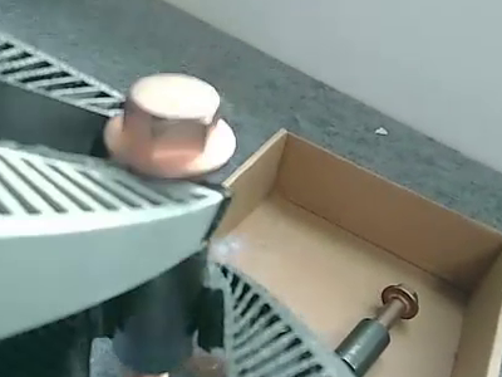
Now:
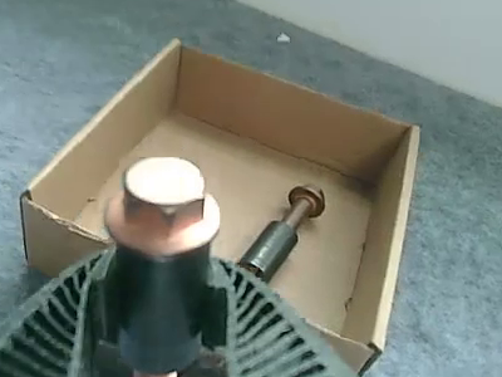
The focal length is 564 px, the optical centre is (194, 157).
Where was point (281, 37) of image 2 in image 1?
[379, 130]
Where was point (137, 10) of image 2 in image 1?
[239, 91]
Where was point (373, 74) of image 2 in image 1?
[470, 176]
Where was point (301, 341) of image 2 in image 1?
on the gripper
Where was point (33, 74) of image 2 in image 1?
hidden
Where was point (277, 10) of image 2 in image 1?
[375, 102]
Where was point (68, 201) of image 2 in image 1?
hidden
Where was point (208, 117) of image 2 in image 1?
[304, 203]
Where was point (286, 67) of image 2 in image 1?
[381, 159]
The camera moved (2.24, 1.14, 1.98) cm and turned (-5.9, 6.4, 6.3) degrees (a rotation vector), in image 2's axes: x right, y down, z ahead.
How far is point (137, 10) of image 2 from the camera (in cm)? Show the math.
Match in image 1: (239, 91)
Lens distortion: small
With the camera's turn undone = (239, 91) rotated by (5.9, -6.4, -6.3) degrees = (165, 30)
Shift in x = 165 − 137 = 28 px
Pixels from centre = 165 − 194 = -29 px
Depth = (focal length × move right − pixels from centre × move ahead) ÷ shift = (564 × 2.24 − (-29) × 1.98) ÷ 28 = (1263.36 − (-57.42)) ÷ 28 = 1320.78 ÷ 28 = 47.2 cm
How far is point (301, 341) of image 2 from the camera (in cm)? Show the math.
Match in image 1: it moves with the camera, so can't triangulate
Estimated depth ≈ 9.2 cm
